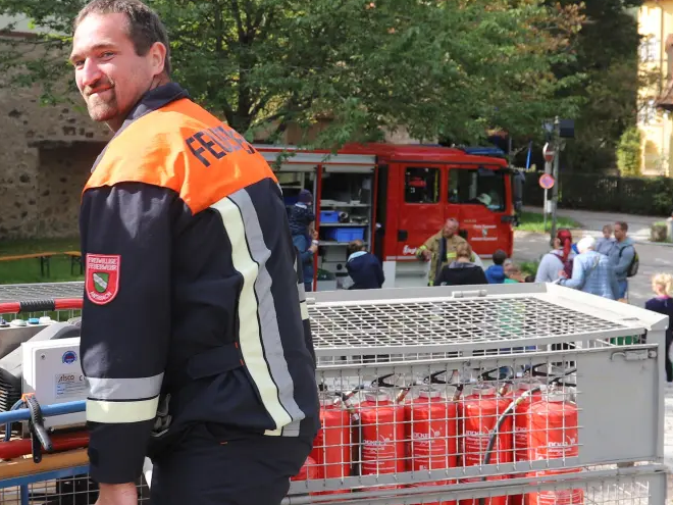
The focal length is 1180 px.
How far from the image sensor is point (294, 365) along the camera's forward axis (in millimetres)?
2952

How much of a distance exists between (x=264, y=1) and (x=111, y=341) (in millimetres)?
14084

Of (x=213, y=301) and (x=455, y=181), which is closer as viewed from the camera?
(x=213, y=301)

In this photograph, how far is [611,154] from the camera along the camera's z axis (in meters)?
51.2

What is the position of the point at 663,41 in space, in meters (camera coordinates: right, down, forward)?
(15.99, -10.33, 60.90)

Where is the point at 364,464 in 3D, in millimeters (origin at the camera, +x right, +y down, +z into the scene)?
(99, 753, 4180)

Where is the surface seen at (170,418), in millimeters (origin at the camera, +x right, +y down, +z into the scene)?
(-412, 414, 2898)

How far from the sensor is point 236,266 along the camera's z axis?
284 cm

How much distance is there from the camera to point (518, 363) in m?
4.28

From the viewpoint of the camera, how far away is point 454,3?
19.2m

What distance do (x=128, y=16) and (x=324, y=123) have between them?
16.3m

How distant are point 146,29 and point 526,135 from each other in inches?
729

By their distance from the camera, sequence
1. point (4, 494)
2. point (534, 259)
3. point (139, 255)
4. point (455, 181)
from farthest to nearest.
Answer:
1. point (534, 259)
2. point (455, 181)
3. point (4, 494)
4. point (139, 255)

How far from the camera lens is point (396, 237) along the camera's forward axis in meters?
22.4

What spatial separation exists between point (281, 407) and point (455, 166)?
20.0 metres

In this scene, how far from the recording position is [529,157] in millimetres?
35903

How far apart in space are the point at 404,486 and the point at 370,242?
18.3 m

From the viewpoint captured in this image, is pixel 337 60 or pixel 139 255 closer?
pixel 139 255

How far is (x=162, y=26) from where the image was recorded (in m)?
3.17

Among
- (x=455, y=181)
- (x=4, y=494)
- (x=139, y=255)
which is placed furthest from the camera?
(x=455, y=181)

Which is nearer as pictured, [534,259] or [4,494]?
[4,494]

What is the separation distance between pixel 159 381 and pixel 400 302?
254 centimetres

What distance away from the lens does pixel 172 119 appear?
2.88 meters
